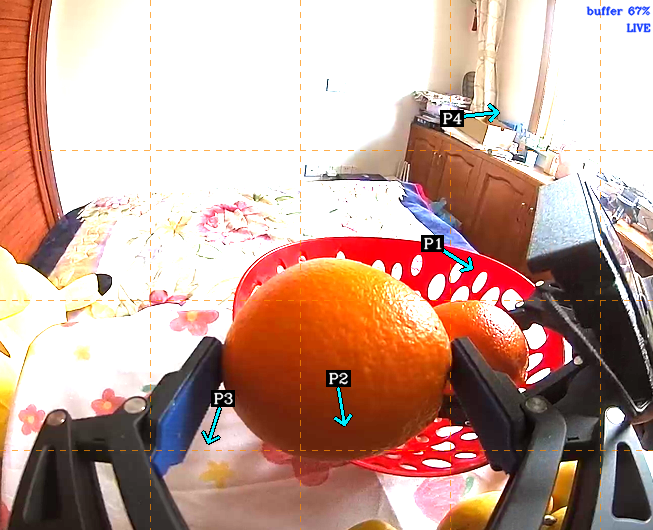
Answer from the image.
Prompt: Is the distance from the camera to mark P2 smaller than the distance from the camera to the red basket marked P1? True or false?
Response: true

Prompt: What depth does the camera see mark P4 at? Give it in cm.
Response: 167 cm

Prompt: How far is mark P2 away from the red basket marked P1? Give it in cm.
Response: 25 cm

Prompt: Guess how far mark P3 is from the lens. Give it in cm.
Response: 20 cm

